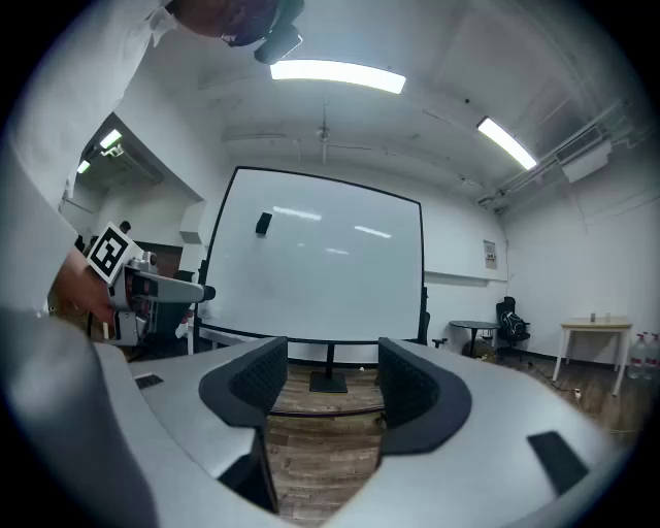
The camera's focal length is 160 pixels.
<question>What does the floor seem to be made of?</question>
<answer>Wood or wood-look planks</answer>
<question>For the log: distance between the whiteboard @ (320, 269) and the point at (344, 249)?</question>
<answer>About 7 in</answer>
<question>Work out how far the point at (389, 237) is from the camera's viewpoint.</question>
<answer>About 35 in</answer>
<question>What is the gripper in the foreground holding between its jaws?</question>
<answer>Nothing, the jaws are empty</answer>
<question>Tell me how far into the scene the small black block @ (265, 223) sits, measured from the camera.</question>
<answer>About 30 in</answer>
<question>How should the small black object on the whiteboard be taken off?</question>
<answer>Grip it by its sides and pull it gently straight away from the board.</answer>
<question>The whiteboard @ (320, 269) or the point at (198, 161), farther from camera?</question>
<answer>The point at (198, 161)</answer>
